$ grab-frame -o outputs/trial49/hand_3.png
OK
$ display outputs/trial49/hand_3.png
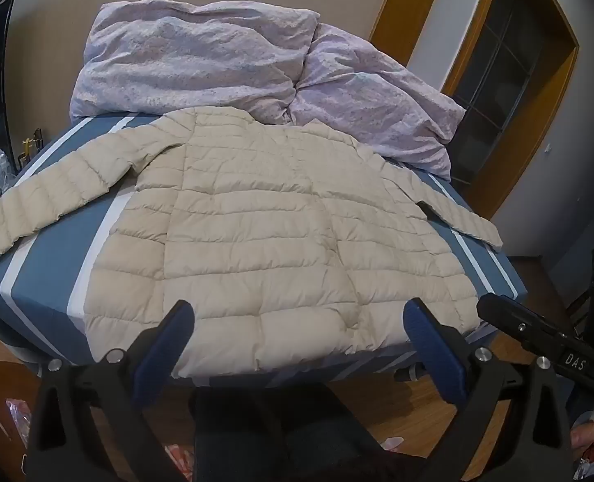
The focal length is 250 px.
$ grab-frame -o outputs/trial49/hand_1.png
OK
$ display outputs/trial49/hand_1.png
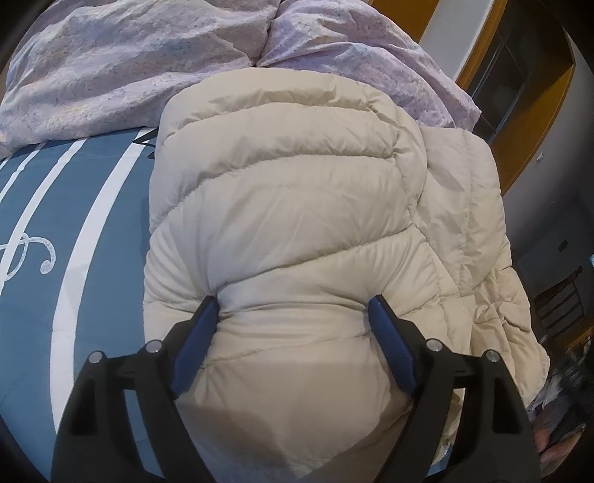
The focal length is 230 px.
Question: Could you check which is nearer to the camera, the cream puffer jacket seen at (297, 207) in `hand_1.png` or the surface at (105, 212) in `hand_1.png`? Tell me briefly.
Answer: the cream puffer jacket seen at (297, 207) in `hand_1.png`

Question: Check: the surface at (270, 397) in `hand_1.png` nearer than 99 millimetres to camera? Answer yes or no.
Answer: Yes.

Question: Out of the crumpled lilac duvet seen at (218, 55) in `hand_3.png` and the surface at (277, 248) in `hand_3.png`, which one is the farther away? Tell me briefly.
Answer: The crumpled lilac duvet seen at (218, 55) in `hand_3.png` is the more distant one.

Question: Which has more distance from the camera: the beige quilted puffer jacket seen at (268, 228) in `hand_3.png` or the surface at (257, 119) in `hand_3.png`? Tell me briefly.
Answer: The surface at (257, 119) in `hand_3.png` is farther.

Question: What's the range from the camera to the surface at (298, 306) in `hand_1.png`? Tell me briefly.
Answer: The surface at (298, 306) in `hand_1.png` sits about 93 millimetres away.

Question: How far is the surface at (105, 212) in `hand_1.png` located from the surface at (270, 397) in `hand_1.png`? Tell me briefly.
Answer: Roughly 226 millimetres.

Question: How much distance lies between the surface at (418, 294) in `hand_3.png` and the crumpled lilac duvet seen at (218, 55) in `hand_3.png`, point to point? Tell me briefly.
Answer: Approximately 645 millimetres.

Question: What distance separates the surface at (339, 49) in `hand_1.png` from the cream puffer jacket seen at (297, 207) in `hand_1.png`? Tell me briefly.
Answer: I get 347 millimetres.

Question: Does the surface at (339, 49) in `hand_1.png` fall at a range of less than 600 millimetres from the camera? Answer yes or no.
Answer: Yes.

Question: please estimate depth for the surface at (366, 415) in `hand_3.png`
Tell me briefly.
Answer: Roughly 770 millimetres.

